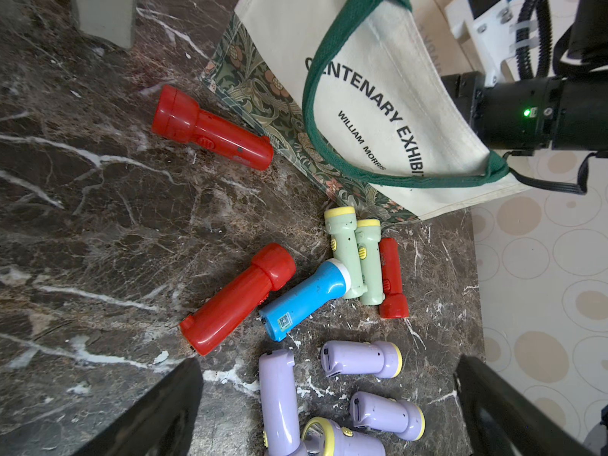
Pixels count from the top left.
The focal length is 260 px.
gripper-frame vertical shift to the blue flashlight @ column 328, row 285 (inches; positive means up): -5
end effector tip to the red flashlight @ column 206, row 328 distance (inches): 7
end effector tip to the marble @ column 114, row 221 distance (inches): 9
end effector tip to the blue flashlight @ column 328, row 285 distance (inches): 9
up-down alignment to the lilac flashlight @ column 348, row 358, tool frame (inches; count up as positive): -8
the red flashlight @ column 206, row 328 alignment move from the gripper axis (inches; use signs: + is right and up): (-4, -4)
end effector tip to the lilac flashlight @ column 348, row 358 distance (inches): 10
